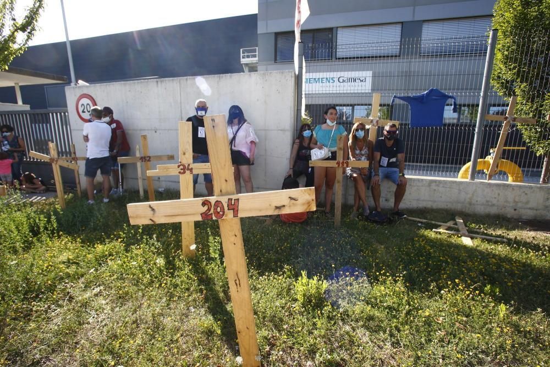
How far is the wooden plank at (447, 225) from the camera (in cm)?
443.0
